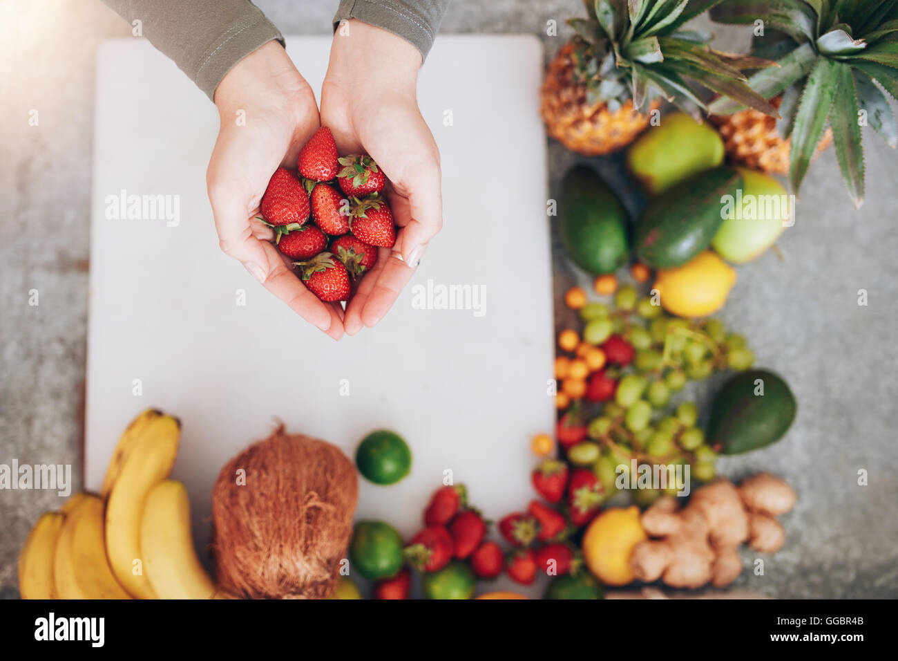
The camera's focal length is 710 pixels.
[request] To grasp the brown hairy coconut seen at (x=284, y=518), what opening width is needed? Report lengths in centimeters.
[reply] 11.9 cm or so.
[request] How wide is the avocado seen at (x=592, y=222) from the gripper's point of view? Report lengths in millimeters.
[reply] I'd estimate 66 mm.
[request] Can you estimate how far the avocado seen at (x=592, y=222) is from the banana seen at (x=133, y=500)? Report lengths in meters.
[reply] About 0.480 m apart.
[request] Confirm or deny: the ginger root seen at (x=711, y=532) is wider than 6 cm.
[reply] Yes.
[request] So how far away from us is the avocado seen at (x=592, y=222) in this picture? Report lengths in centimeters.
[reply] About 66.3 cm from the camera.
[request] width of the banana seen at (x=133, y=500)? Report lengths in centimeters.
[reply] Probably around 3.0 cm.
